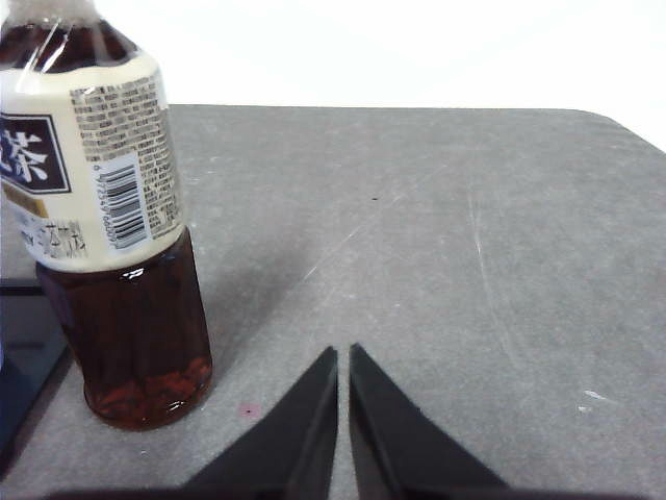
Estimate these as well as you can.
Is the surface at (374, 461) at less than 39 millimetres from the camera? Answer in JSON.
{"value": false}
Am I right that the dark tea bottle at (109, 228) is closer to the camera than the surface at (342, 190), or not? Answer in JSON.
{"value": true}
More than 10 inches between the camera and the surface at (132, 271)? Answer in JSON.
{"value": false}
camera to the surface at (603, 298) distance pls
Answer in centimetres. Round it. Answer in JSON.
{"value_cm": 34}
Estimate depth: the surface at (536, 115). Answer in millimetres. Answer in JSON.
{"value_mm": 696}
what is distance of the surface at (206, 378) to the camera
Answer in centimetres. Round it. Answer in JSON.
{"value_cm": 25}
